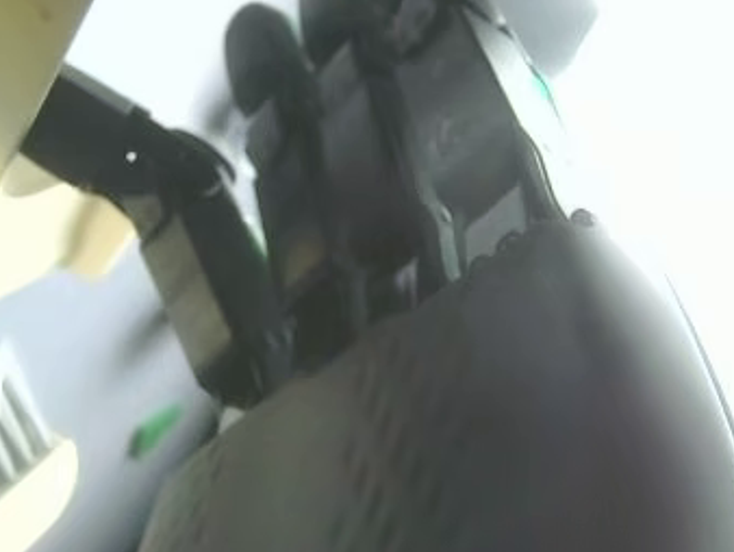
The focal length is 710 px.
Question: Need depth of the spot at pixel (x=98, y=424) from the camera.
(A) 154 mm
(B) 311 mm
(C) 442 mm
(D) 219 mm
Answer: C

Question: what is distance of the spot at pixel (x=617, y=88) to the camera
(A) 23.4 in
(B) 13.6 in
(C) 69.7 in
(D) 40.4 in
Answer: B

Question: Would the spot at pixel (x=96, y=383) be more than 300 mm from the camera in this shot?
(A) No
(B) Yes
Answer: B

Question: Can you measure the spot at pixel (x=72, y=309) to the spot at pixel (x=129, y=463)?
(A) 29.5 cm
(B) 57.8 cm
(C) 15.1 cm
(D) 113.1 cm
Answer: A

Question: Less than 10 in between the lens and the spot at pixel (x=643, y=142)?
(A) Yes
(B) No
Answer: B

